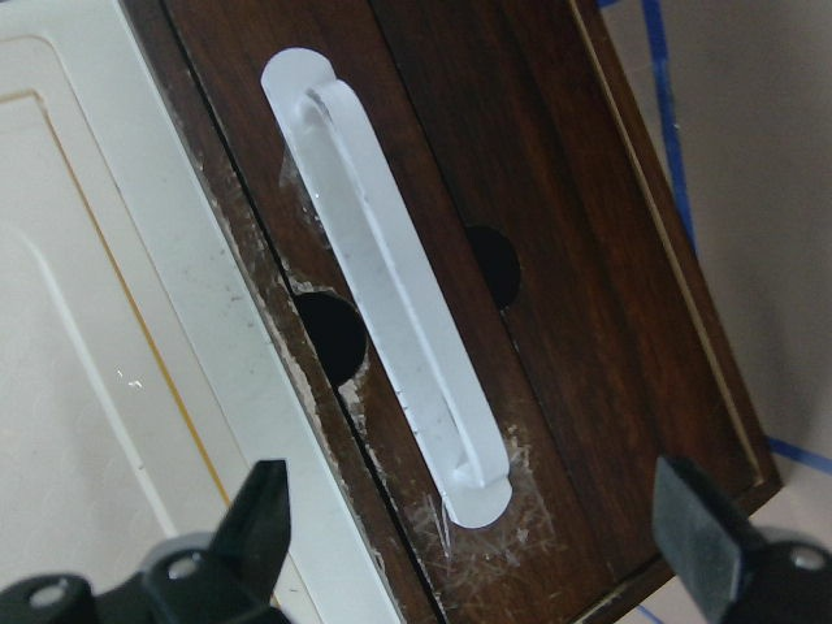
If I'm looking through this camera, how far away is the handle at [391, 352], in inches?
about 9.5 inches
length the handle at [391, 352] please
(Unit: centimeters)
about 20.8 centimeters
